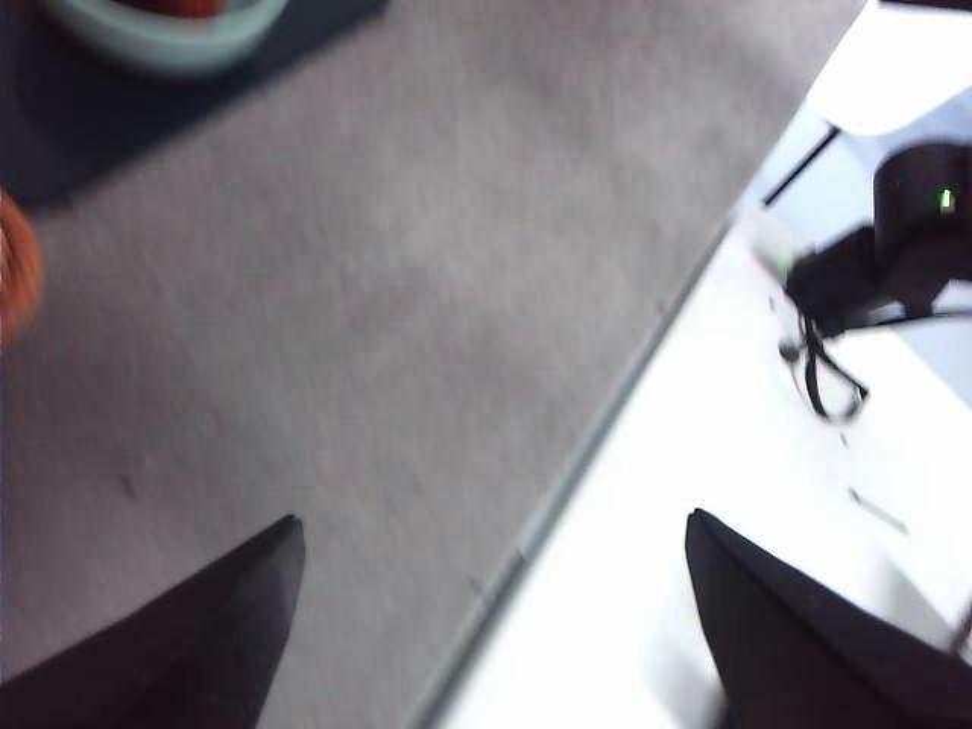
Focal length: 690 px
From the tips of the fingers, how far forward along the approach axis is the bowl at pixel column 167, row 46? Reply in plain English.
The remaining forward travel before the fingers are even with the bowl at pixel column 167, row 46 is 0.237 m.
In this camera frame, is the bowl at pixel column 167, row 46 above or below where the gripper is pointing, i.e. should it move up or down? Reply in plain English.
In the camera picture, the jaws need to travel toward the bowl at pixel column 167, row 46 by going up.
